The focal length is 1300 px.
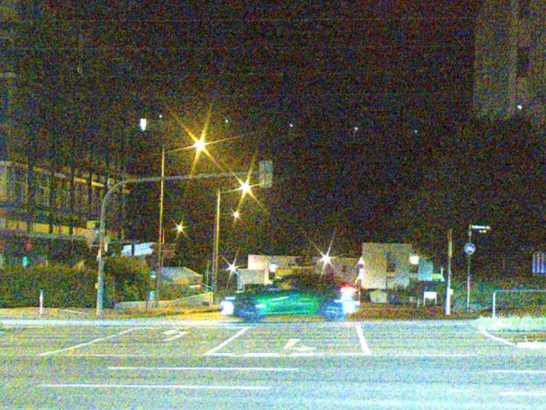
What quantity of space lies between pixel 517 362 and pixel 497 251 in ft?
125

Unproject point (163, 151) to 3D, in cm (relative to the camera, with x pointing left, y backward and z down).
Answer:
(566, -6931, -264)

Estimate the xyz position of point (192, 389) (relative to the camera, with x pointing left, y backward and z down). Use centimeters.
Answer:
(103, -1699, 228)

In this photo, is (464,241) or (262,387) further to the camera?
(464,241)

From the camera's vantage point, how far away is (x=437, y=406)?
597 inches

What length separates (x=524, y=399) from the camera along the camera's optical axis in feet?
52.2

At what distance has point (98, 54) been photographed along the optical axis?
72.8 meters

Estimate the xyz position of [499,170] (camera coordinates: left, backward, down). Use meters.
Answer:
(-10.14, -57.71, -1.54)

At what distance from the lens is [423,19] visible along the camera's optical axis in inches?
1082

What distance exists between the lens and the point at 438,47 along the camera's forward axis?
30908mm

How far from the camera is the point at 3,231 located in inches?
2374

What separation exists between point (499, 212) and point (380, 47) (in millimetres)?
27638

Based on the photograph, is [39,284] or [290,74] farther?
[39,284]

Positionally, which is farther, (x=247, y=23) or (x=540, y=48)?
(x=540, y=48)

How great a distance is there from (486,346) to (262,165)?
2809cm

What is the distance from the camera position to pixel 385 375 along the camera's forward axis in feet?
62.9

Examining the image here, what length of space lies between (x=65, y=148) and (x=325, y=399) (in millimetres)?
55573

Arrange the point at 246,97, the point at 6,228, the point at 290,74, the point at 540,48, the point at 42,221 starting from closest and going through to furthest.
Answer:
the point at 290,74
the point at 246,97
the point at 6,228
the point at 42,221
the point at 540,48

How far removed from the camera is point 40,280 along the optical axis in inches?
2246

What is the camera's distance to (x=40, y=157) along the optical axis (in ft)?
214

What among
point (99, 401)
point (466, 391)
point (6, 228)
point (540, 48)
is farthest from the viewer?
point (540, 48)

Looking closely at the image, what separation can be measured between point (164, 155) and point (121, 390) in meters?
52.8

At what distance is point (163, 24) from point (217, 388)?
42.8 ft
